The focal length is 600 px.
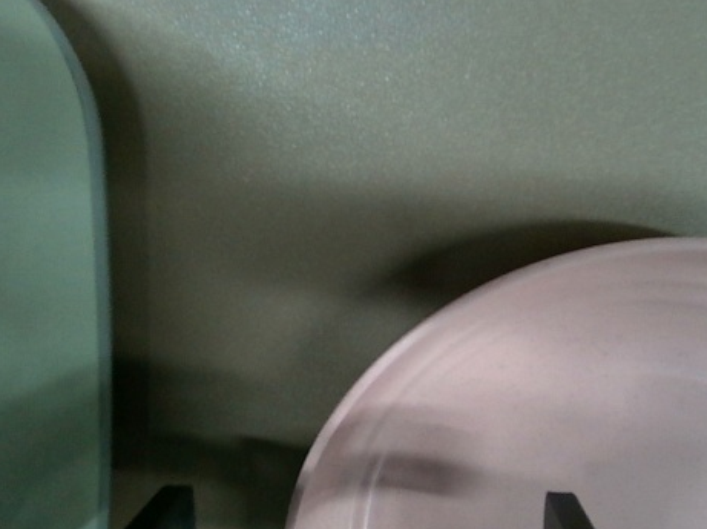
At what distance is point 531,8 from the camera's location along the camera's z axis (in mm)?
148

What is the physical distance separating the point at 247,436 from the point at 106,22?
0.396ft

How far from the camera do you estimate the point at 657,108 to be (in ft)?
0.48

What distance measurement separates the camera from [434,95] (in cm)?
15.5

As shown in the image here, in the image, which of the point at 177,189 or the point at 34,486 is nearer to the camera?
the point at 34,486

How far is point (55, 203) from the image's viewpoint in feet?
0.46

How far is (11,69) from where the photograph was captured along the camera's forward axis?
132 millimetres

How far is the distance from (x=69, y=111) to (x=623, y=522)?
0.18 meters

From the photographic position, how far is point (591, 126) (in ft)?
0.49

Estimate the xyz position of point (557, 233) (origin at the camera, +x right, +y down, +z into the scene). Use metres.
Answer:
(0.055, -0.008, 0.157)

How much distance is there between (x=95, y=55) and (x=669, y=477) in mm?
198

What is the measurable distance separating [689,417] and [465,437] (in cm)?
6.4

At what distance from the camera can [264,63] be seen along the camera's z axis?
0.526 ft

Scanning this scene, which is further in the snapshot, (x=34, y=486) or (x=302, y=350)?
(x=302, y=350)

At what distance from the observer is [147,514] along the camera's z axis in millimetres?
134

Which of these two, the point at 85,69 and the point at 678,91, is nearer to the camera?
the point at 678,91

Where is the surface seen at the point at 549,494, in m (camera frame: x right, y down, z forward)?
(0.048, 0.057, 0.140)

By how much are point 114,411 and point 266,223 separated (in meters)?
0.08

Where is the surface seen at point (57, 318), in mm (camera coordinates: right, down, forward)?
(-69, 13, 144)

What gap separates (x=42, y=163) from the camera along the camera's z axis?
0.14 m

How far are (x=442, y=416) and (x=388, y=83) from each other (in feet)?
0.30
